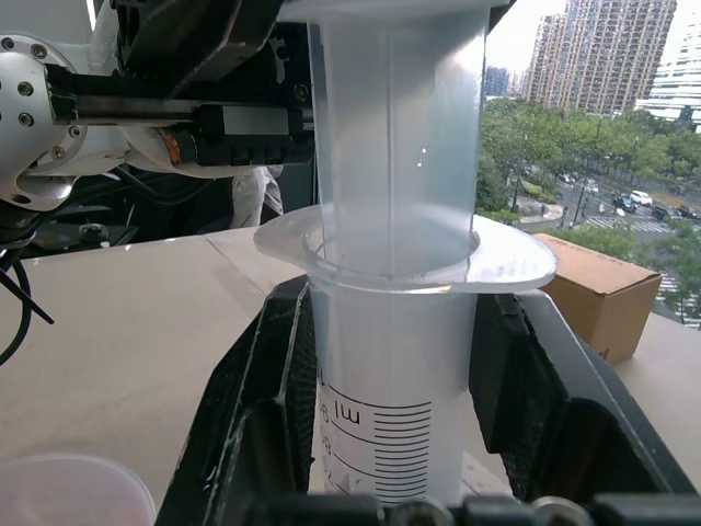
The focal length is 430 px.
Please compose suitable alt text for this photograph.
A black gripper holds a large translucent syringe over a pale table beside a window with a city view.
Tell me the distance between the point at 450,403 and the syringe at 400,363.
1.7 centimeters
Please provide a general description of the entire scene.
A black gripper holds a large translucent syringe upright above a pale work surface, with robotic equipment visible at the upper left. A brown cardboard box rests on the surface to the right. Beyond it, a window overlooks trees, a road with vehicles and tall buildings.
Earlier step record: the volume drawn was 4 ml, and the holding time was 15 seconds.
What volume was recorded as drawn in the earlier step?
The recorded volume drawn was 4 ml.
Is the syringe at 400,363 or is the box at 597,289 the farther one from the camera?
The box
Camera distance of the point at 367,486?
8.8 centimeters
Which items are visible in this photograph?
The visible items include a syringe, black gripper jaws, robotic equipment, a cardboard box, a pale table, cables, and trees, vehicles and buildings outside.
